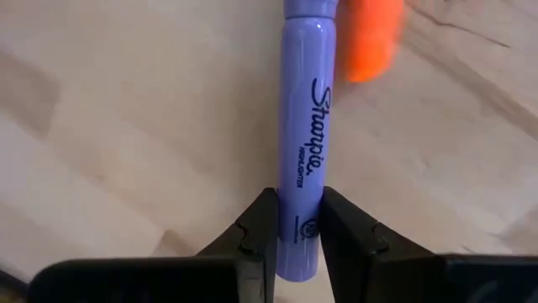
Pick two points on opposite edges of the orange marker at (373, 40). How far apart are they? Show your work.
Real size ~ 1.8 cm
Edges: (346, 39), (396, 41)
Apparent size = sqrt((396 - 346)**2 + (41 - 39)**2) = 50 px
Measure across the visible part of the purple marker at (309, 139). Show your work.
Real size ~ 1.6 cm
Edges: (279, 138), (327, 141)
Apparent size = sqrt((327 - 279)**2 + (141 - 138)**2) = 48 px
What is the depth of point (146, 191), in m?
0.135
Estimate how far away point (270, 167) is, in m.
0.120
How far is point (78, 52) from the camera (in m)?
0.114
